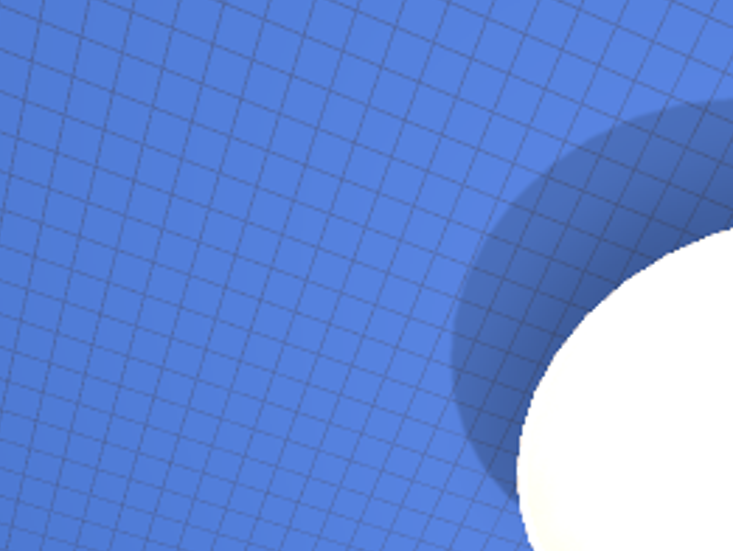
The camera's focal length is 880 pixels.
Prompt: What's the depth to the point at (256, 321)? Tell me briefly.
Response: Looking through the camera, the point at (256, 321) is about 13 inches away.

Prompt: How far away does the point at (23, 335) sit from the point where this was shot? Tell me briefly.
Response: The point at (23, 335) has a depth from the camera of 13 inches.

Prompt: How far away does the point at (498, 510) sit from the point where this was shot? Tell me briefly.
Response: From the viewpoint of this photo, the point at (498, 510) is 14 inches away.

Prompt: What depth would a depth sensor at the camera report for the point at (459, 299)? Tell me briefly.
Response: The camera is separated from the point at (459, 299) by 13 inches.

Prompt: I want to know how far the point at (88, 437) is from the camera. Tell me briefly.
Response: From the viewpoint of this photo, the point at (88, 437) is 14 inches away.

Prompt: How far away from the viewer does the point at (220, 490) sit? Tell me briefly.
Response: From where the picture was taken, the point at (220, 490) is about 14 inches away.

Prompt: How far is the point at (256, 321) from the point at (23, 335)? Tell me briefly.
Response: A string stretched from the point at (256, 321) to the point at (23, 335) would measure 3 inches.

